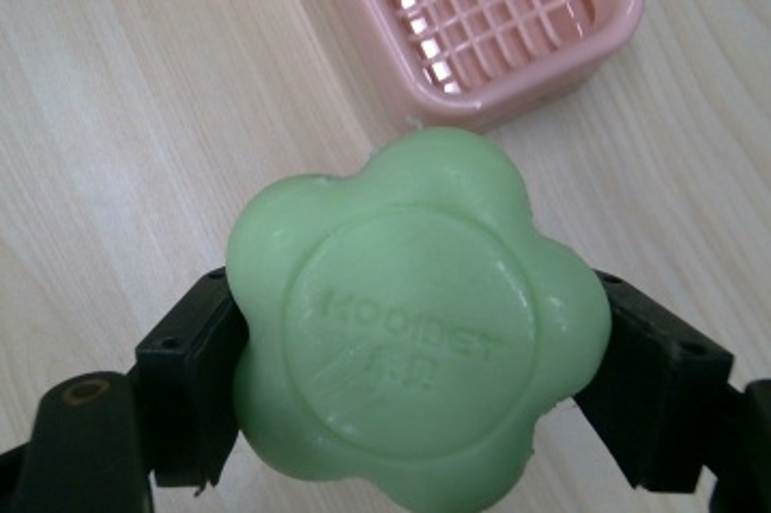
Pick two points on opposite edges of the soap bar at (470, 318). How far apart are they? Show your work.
Real size ~ 5.6 cm
Endpoints: (250, 330), (608, 312)
Size in the image = sqrt((608 - 250)**2 + (330 - 312)**2) = 358 px
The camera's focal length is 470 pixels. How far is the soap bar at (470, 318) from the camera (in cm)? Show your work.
Distance = focal length * real size / size in the image = 470 * 5.6 / 358 = 7.4 cm
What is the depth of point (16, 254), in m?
0.18
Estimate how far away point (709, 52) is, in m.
0.18
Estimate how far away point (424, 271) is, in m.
0.07
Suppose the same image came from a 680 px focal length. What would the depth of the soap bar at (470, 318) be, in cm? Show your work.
Distance = focal length * real size / size in the image = 680 * 5.6 / 358 = 10.6 cm
